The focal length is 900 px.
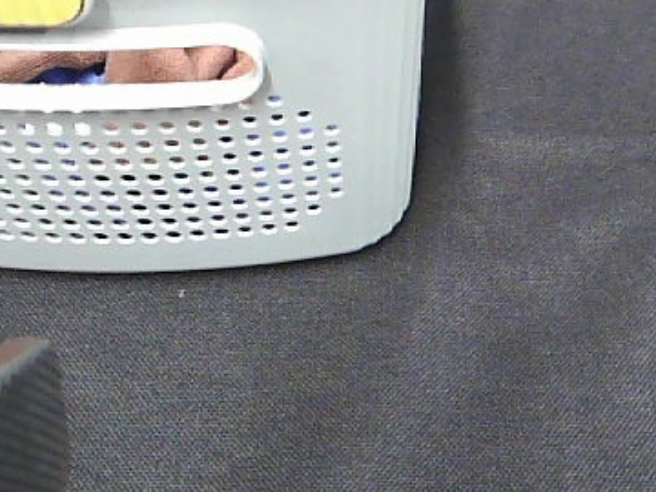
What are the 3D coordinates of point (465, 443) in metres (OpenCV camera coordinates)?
(0.057, 0.081, 0.377)

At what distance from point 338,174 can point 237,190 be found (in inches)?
1.64

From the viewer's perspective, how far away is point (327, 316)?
1.368ft

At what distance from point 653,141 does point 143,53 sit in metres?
0.266

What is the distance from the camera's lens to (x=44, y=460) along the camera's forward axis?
0.120 meters

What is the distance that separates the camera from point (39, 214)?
391 millimetres

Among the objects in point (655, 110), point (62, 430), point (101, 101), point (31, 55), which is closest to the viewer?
point (62, 430)

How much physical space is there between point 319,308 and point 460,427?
0.277ft

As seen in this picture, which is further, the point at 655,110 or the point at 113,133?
the point at 655,110

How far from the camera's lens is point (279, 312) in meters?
0.420

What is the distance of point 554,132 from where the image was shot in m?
0.475

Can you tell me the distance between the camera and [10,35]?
0.980ft

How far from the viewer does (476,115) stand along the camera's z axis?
0.486m

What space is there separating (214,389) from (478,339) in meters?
0.117

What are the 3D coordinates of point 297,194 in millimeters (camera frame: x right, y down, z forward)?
(-13, -22, 384)

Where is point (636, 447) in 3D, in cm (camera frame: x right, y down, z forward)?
(12.8, 8.3, 37.0)

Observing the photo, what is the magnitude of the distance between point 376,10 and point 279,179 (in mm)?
94

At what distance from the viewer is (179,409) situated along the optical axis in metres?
0.395

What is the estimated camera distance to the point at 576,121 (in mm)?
479

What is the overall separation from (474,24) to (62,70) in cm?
24.4

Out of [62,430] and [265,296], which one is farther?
[265,296]

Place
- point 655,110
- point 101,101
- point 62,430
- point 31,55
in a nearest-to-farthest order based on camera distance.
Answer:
point 62,430, point 101,101, point 31,55, point 655,110
